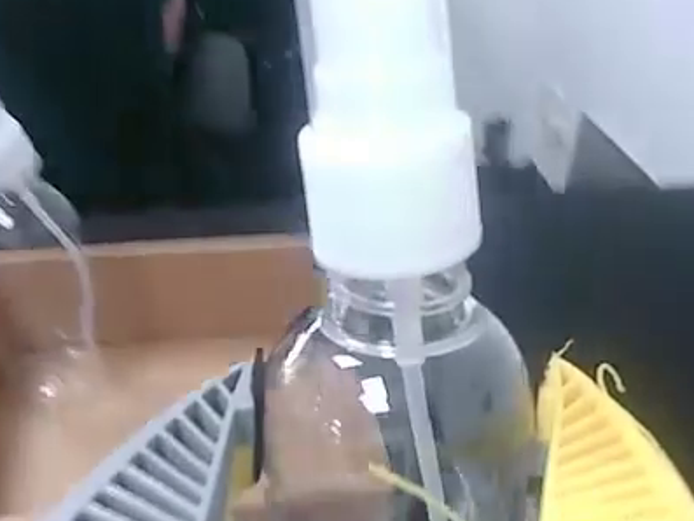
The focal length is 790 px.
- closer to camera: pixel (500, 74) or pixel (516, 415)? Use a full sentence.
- When pixel (500, 74) and pixel (516, 415) are compared by distance to the camera, the closer is pixel (516, 415).
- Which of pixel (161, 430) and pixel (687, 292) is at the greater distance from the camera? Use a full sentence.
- Of the two, pixel (161, 430) and pixel (687, 292), the farther is pixel (687, 292).
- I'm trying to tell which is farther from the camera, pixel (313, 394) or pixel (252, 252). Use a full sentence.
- Measured from the camera, the farther of pixel (313, 394) and pixel (252, 252) is pixel (252, 252).
